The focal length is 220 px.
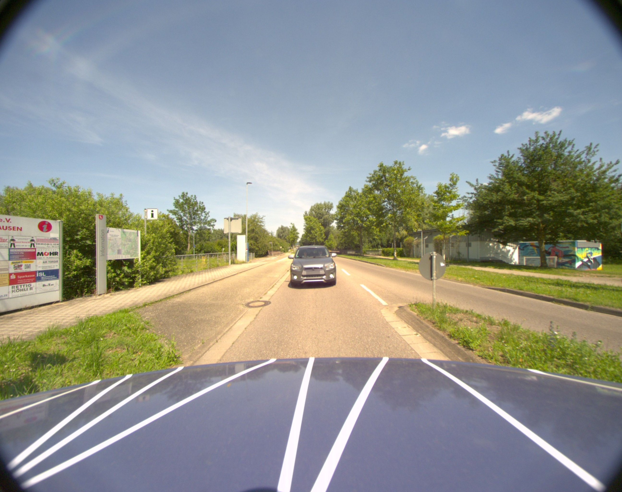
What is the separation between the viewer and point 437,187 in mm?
17322

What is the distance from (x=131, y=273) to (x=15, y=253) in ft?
9.87

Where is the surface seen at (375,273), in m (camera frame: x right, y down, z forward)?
(3.85, 1.51, 13.27)

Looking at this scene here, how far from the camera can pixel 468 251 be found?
25.9 metres

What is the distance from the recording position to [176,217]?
44580 millimetres

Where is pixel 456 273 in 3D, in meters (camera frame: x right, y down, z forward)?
(8.82, 1.54, 13.37)

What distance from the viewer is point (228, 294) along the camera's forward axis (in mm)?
7845

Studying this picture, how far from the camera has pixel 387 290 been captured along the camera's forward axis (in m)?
7.99

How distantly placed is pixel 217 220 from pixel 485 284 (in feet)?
153

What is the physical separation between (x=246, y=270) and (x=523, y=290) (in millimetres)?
14005

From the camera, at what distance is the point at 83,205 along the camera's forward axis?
6678mm

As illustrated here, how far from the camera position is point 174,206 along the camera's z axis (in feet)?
145

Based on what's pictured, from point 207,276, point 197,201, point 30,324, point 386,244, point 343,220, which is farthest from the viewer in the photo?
point 386,244

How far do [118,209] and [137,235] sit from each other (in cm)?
108

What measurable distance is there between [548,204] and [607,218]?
12.1 ft

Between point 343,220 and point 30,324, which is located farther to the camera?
point 343,220

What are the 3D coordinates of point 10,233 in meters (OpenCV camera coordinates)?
(-6.53, -0.31, 4.73)

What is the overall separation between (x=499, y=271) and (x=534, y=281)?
6.77m

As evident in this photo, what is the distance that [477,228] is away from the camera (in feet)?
69.7

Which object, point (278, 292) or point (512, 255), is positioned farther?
point (512, 255)

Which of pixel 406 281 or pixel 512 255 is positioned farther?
pixel 512 255

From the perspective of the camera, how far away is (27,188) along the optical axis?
20.8 feet

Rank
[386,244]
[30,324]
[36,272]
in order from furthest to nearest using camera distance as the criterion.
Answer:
[386,244] > [36,272] > [30,324]
